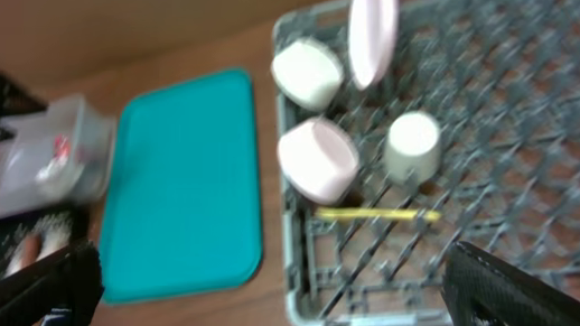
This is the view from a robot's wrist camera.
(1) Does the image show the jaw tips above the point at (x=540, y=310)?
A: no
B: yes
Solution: B
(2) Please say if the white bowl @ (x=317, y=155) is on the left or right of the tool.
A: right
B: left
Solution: A
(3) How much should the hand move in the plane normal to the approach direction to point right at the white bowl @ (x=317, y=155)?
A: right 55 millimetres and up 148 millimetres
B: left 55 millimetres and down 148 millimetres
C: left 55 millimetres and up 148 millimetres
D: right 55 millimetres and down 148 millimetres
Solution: D
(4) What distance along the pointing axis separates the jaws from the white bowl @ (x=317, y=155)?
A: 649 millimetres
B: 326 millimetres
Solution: B
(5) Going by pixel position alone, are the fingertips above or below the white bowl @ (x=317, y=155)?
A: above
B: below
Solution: B
